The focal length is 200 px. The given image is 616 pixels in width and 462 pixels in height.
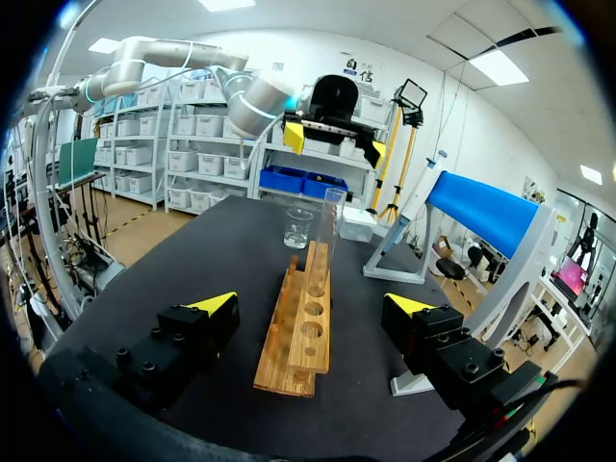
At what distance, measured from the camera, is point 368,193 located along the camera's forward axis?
7.431ft

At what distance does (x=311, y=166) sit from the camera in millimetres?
2376

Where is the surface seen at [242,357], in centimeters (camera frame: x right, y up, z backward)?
(-8.8, -16.6, -20.5)

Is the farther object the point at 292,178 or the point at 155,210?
the point at 155,210

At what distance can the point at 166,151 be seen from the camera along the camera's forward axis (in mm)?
1811

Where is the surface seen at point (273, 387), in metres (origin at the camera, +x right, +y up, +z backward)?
(-0.041, -0.175, -0.165)

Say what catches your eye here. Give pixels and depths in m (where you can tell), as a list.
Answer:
- white box (357, 222): 0.592 m
- beaker (297, 228)
- rack (297, 333): 0.171 m
- tube (331, 222): 0.196 m

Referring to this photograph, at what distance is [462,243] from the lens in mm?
2444

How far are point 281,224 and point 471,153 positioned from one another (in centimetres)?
302.3

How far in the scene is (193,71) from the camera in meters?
1.86

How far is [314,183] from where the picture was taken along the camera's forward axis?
182.8 centimetres

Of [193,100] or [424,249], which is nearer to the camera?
[424,249]

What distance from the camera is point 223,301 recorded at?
8.8cm

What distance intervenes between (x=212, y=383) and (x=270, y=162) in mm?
2434

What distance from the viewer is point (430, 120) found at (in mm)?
2041

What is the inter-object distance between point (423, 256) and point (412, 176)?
89.12 inches

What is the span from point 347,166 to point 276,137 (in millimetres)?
959

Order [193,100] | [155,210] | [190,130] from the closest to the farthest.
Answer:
[193,100]
[190,130]
[155,210]
